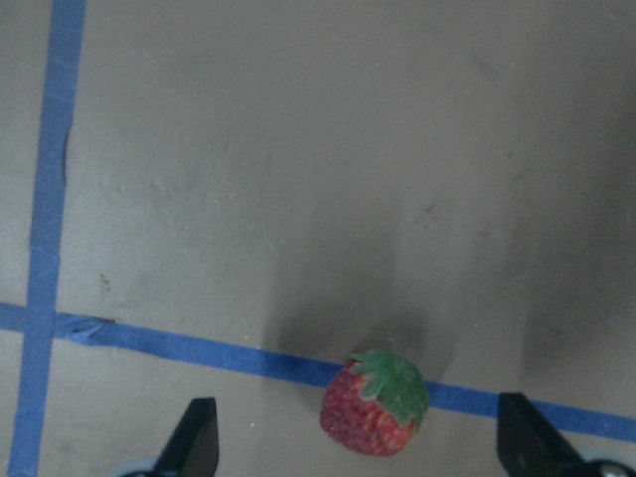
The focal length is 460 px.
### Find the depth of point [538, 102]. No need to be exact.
Roughly 0.15m from the viewpoint.

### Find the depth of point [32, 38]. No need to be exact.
Roughly 0.14m from the viewpoint.

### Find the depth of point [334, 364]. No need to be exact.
Roughly 0.17m from the viewpoint.

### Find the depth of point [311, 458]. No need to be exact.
Roughly 0.18m from the viewpoint.

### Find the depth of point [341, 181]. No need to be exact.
Roughly 0.15m from the viewpoint.

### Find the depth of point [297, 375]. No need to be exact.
Roughly 0.17m from the viewpoint.

